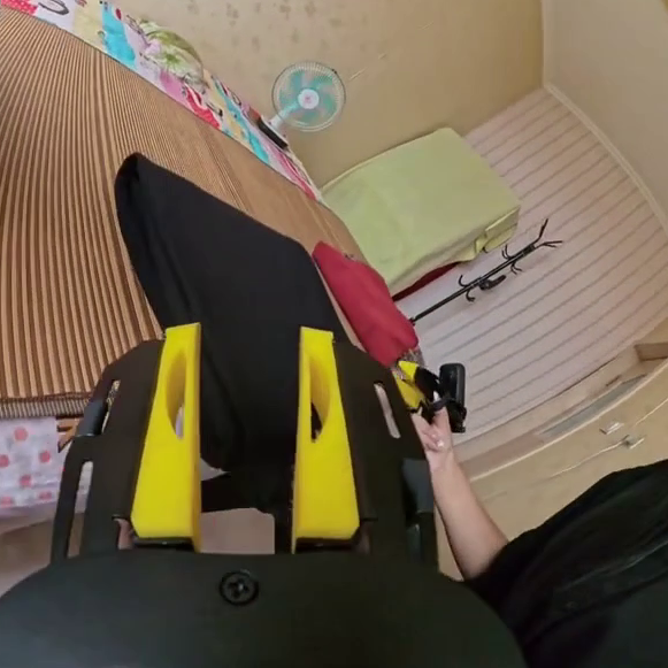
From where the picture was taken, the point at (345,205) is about 2459 mm away.
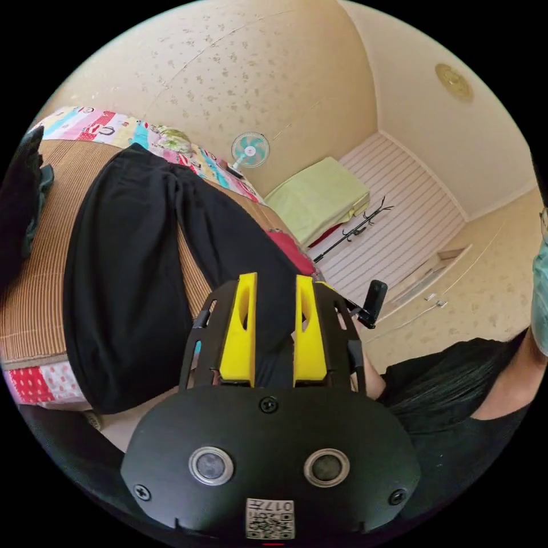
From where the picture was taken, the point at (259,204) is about 1281 mm away.
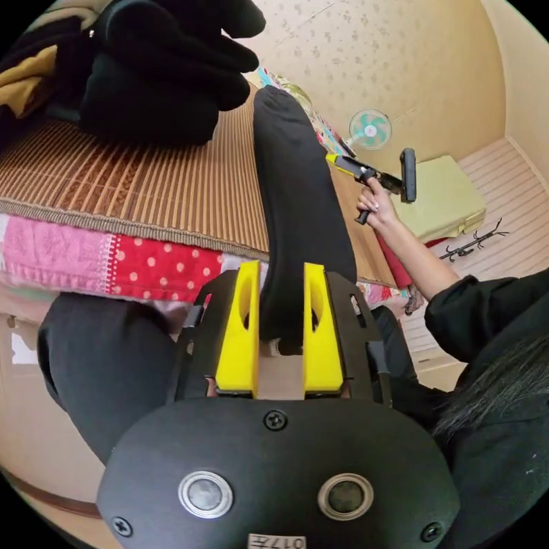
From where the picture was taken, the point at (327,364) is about 68 mm away.
